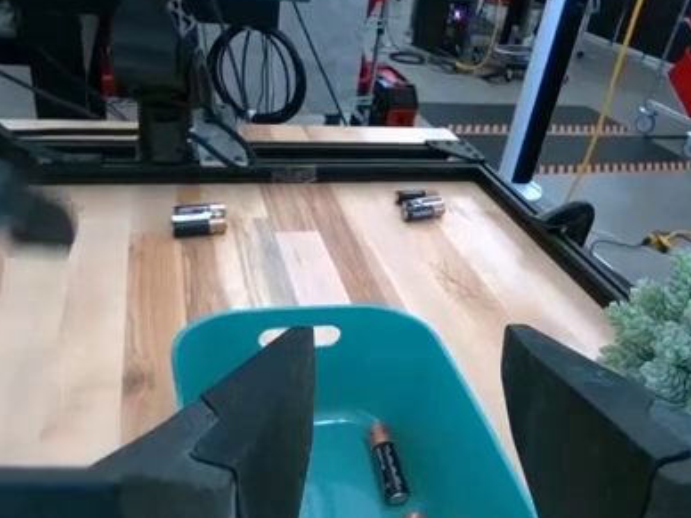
Operator: what sideways move puts the gripper in line with the black-and-copper battery @ (193, 225)?
[A] 153 mm left [B] 153 mm right
Robot: [A]
Operator: how far up or down should you move the gripper, in its own frame, to line up on the teal tray @ (390, 381)?
[A] 139 mm up [B] 139 mm down
Robot: [B]
Operator: how far is the Duracell battery @ (387, 463) in front of gripper along the direction its pointing
[A] 169 mm [B] 583 mm [C] 314 mm [D] 1083 mm
Robot: [A]
Operator: Robot, how far forward along the approach axis is the black-and-copper battery @ (193, 225) from your fingertips?
[A] 204 mm [B] 1591 mm [C] 803 mm [D] 405 mm
Robot: [D]
Operator: Still short of the teal tray @ (390, 381) after the jaws advance 400 mm straight ahead?
[A] Yes [B] No
Robot: [B]
